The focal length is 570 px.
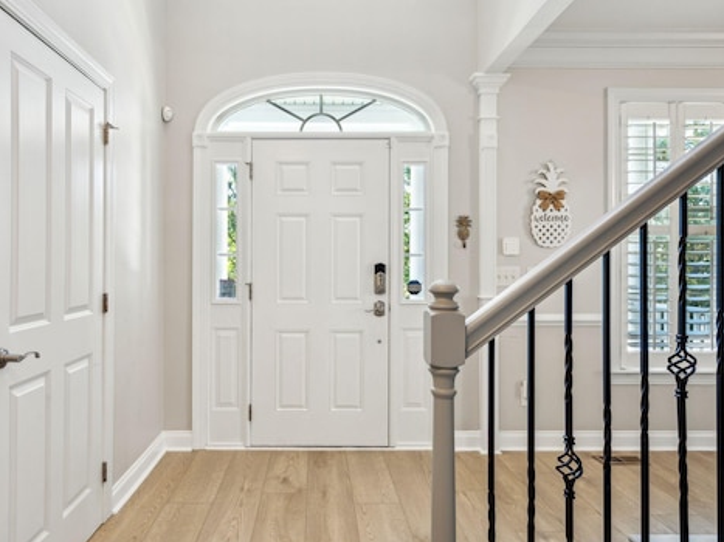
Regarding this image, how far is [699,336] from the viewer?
4055 mm

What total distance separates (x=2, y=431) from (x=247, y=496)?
4.92ft

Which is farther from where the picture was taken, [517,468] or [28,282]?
[517,468]

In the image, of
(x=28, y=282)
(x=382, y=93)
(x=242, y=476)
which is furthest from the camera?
(x=382, y=93)

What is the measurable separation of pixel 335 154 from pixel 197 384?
1802 mm

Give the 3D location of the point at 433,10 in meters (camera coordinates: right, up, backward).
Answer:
(0.47, 1.76, -3.89)

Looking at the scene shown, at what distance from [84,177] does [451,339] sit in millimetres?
1886

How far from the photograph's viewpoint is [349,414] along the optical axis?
385 centimetres

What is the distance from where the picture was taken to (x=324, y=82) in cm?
383

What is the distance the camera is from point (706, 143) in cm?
133

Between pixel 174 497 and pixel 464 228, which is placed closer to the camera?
pixel 174 497

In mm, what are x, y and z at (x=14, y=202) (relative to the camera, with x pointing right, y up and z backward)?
(-1184, 235, -1859)

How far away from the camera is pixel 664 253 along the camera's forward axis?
4025 mm

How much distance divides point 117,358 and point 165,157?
1.53 meters

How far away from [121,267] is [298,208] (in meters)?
1.29

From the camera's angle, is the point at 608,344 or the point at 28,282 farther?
the point at 28,282

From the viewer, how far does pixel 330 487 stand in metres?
3.15

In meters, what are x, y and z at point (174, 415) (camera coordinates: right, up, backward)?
(-1.26, -0.98, -3.76)

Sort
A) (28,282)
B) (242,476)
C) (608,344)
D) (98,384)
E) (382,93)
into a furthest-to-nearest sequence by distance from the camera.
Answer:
(382,93)
(242,476)
(98,384)
(28,282)
(608,344)

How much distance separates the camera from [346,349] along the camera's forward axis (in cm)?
385

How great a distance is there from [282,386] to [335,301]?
676mm

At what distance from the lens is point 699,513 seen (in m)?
2.93

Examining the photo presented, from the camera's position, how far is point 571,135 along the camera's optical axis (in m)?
4.01
